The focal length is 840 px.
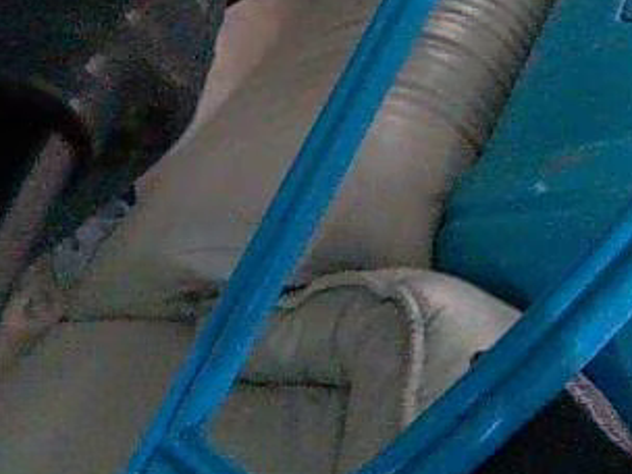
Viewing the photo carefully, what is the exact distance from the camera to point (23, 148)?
6.7 centimetres

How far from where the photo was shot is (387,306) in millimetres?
434

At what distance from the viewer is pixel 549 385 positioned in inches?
3.28

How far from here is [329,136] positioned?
4.64 inches
